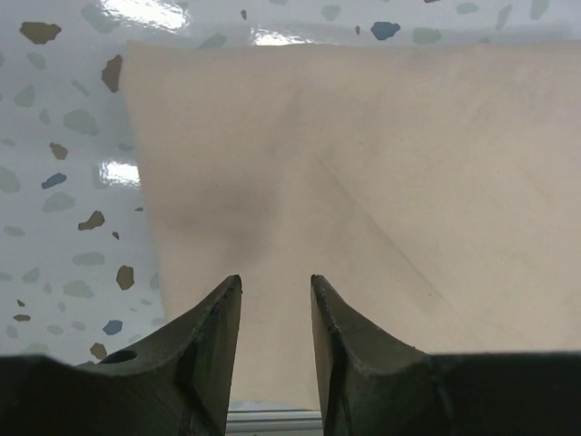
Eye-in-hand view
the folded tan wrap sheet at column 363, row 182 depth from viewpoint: 9.1 in
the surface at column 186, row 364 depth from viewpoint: 2.7 in
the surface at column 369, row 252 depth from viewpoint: 9.6 in
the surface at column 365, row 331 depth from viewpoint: 3.5 in
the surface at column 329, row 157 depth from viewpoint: 8.9 in
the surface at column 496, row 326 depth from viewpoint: 10.6 in
